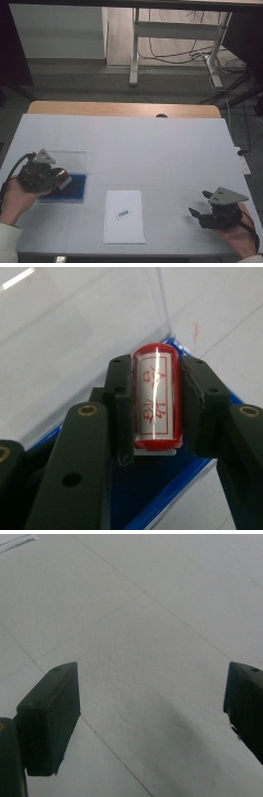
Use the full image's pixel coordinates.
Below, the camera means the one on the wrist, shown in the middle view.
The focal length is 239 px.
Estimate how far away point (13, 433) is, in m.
0.170
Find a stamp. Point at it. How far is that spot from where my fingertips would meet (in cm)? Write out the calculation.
Where the fingertips would meet: pixel (149, 388), depth ≈ 10.8 cm
Stamp: pixel (156, 398), depth ≈ 10.4 cm
Ahead = object depth - fingertip depth = 10.4 - 10.8 = -0.4 cm
Right of the fingertips ≈ 0.3 cm
Down from the fingertips ≈ 0.5 cm
Distance = √(ahead² + right² + down²) = √((-0.4)² + 0.3² + 0.5²) = 0.7 cm
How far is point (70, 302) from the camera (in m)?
0.208
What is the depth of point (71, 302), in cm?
20.8
